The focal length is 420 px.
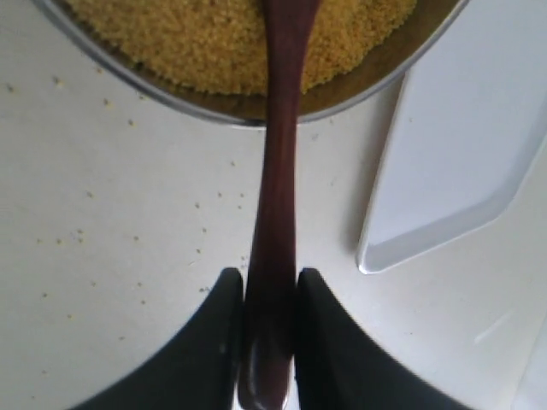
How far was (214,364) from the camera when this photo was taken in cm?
7.2

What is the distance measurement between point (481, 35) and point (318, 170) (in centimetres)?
12.7

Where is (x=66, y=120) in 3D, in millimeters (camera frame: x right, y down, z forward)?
(-73, -24, 151)

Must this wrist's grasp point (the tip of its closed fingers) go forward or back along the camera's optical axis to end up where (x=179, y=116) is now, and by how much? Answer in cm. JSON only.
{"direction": "forward", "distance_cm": 5.4}

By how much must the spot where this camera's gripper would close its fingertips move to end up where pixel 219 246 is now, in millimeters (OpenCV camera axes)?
(-28, 0, 107)

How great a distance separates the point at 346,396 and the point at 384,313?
0.356 m

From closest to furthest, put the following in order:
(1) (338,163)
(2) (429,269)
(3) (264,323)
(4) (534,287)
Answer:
1. (3) (264,323)
2. (1) (338,163)
3. (2) (429,269)
4. (4) (534,287)

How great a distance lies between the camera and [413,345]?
486mm

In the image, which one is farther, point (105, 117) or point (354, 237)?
point (354, 237)

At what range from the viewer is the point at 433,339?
0.516 metres

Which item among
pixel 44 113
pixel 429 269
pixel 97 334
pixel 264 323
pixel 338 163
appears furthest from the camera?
pixel 429 269

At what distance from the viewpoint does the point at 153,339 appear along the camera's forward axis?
23.8cm

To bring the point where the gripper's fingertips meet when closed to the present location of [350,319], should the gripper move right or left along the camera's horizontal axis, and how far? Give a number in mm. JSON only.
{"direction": "right", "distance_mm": 17}

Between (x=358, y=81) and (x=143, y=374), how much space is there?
101 millimetres

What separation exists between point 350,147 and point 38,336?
185 millimetres

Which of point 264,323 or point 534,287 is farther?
point 534,287

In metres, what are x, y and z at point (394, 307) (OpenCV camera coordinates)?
(0.116, 0.114, 0.401)

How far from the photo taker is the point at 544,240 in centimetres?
54.9

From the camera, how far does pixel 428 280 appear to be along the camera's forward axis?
41.1 centimetres

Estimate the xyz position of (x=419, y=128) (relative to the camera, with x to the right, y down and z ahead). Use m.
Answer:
(0.094, -0.037, 0.269)

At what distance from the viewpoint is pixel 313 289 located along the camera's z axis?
0.335ft

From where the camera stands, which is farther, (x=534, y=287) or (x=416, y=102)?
(x=534, y=287)

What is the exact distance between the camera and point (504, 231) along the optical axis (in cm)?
45.2

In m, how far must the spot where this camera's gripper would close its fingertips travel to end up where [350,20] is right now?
0.086

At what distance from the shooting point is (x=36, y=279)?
0.178 metres

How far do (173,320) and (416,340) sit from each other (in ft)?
1.131
